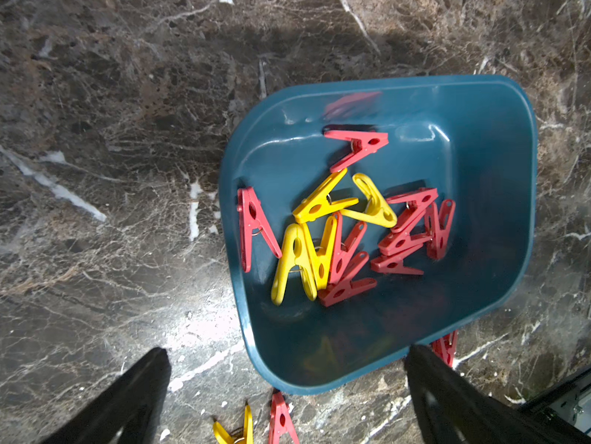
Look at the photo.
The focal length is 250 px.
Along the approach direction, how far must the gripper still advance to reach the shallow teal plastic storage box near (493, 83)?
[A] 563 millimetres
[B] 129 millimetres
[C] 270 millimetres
B
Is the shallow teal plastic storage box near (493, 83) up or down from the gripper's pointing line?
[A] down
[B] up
B
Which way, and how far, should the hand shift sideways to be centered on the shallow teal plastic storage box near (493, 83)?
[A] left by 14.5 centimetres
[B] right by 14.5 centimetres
B
